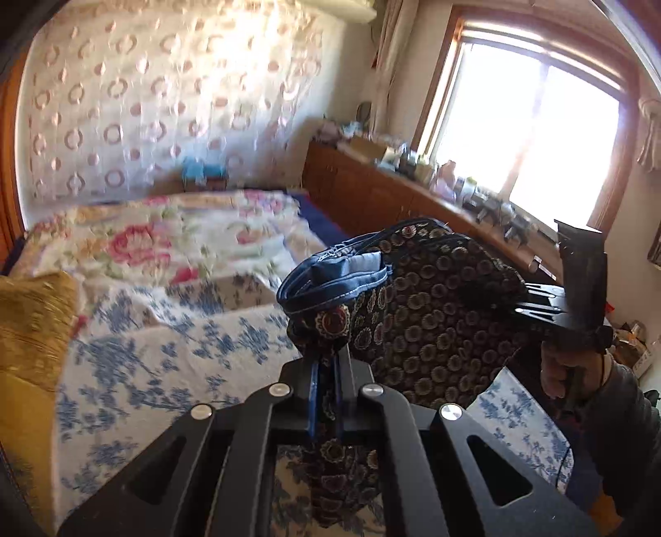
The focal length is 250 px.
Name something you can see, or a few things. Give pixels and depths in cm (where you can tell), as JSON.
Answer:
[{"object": "wooden cabinet", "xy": [372, 190], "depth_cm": 154.9}, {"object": "gold pillow", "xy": [33, 322]}, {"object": "blue-and-white floral sheet", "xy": [157, 355], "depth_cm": 19.9}, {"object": "pink floral quilt", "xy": [165, 236], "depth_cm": 79.0}]

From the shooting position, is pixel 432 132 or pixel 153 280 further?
pixel 432 132

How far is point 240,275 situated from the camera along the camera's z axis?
567mm

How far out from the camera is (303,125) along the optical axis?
179.5 centimetres

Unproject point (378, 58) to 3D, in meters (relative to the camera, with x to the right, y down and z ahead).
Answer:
(0.407, -1.745, 1.466)

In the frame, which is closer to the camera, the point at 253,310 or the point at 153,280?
the point at 253,310

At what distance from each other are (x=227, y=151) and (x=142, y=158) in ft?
2.10

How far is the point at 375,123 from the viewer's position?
5.674 ft

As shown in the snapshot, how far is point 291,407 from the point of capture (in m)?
0.07

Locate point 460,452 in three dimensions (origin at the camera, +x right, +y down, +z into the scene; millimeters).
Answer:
(34, 46, 46)

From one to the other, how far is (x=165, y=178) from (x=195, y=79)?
73.0cm

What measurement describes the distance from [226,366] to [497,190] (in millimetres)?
1771

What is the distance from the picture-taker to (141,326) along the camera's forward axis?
37.7 cm

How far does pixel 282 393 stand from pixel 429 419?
4.8cm

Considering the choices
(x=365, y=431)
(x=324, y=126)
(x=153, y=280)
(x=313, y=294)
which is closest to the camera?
(x=365, y=431)

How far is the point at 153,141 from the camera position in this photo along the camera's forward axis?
47.67 inches

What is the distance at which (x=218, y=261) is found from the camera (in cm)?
75.4

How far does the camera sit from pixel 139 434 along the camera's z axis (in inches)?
5.23
